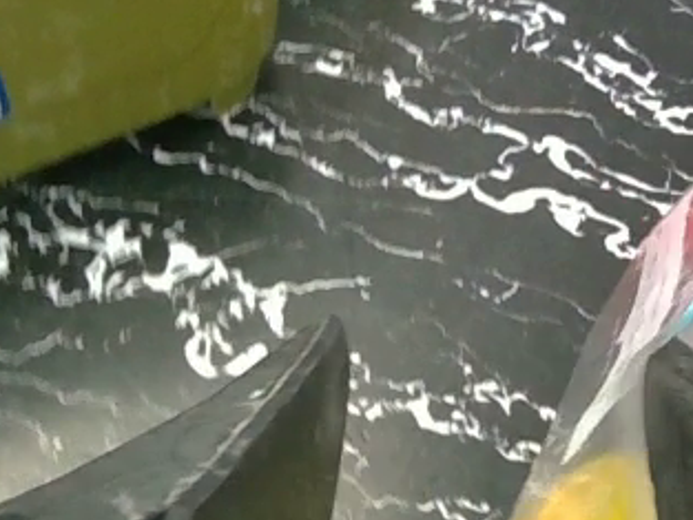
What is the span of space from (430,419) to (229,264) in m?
0.123

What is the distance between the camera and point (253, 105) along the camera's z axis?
1.750 feet

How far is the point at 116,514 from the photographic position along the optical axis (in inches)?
3.32

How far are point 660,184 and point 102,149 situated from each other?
296 mm

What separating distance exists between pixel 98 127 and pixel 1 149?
4.4 cm

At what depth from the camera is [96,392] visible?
427 millimetres

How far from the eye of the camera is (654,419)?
13.9cm

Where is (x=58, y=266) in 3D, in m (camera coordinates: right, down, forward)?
(-0.129, 0.003, 0.464)

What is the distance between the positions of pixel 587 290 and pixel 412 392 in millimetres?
107

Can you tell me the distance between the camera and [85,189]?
1.618ft

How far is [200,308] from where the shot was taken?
45.4 centimetres

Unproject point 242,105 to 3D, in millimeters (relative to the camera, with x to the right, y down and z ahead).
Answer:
(-54, -84, 532)

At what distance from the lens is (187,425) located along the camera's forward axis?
0.110 meters

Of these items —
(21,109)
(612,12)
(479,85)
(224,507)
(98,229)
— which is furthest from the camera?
(612,12)

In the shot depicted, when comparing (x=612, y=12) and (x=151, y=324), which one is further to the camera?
(x=612, y=12)

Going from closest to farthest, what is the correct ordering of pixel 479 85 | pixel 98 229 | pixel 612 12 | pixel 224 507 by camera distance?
pixel 224 507 → pixel 98 229 → pixel 479 85 → pixel 612 12

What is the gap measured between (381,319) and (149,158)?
15.0 cm

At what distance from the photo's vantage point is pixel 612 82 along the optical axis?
1.840 ft

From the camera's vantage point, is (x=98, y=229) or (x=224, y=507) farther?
(x=98, y=229)

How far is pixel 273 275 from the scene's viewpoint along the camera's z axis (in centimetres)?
46.7

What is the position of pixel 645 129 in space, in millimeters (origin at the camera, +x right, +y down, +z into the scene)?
(175, -76, 540)

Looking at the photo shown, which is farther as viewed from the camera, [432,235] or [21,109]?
[432,235]

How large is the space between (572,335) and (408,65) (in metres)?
0.199
